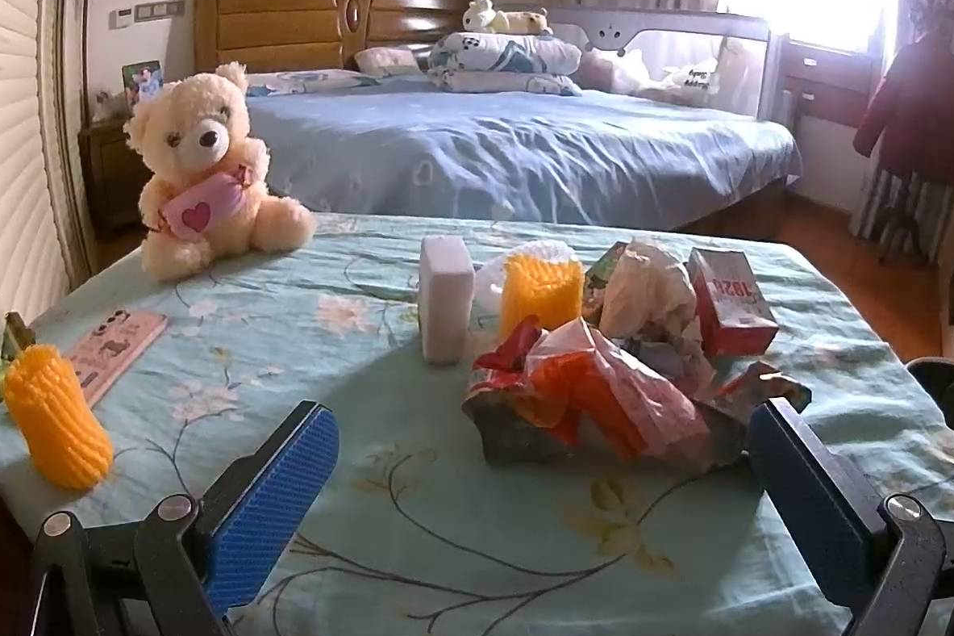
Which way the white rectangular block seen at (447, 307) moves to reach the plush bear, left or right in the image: left.
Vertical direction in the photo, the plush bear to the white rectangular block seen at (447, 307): down.
